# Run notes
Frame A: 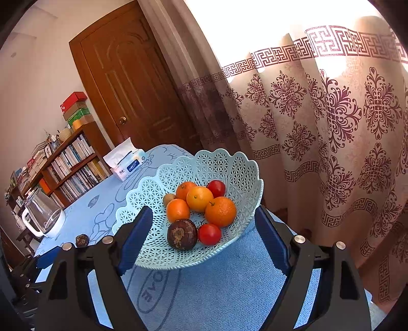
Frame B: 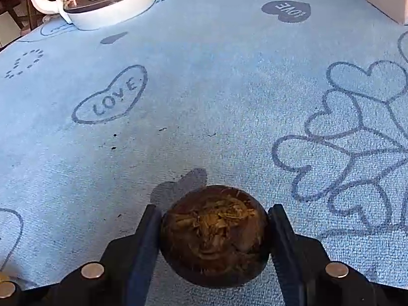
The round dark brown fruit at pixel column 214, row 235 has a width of 4 centimeters.
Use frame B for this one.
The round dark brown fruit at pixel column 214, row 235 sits 10 centimeters from the camera.
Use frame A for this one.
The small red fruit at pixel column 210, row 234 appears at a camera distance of 17 centimeters.
